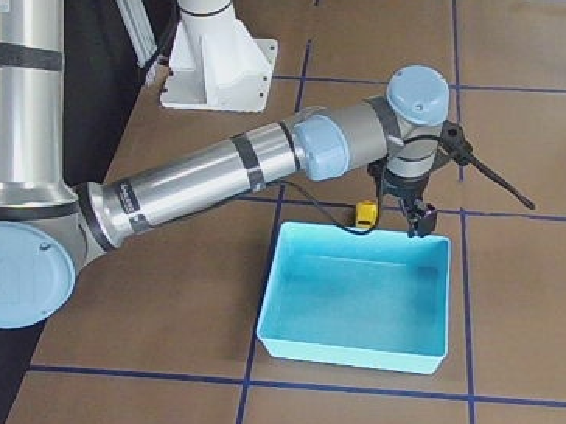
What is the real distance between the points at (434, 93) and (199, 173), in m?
0.322
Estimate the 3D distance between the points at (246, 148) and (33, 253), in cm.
30.0
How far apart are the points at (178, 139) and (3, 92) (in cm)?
80.9
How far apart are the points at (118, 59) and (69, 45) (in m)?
1.005
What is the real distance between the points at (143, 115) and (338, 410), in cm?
86.5
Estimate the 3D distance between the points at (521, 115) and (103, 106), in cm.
105.1
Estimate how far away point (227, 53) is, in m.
1.377
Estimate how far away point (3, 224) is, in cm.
55.5
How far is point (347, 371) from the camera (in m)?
1.032
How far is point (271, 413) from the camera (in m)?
0.991
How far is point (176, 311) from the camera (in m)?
1.102
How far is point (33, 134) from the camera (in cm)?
57.7
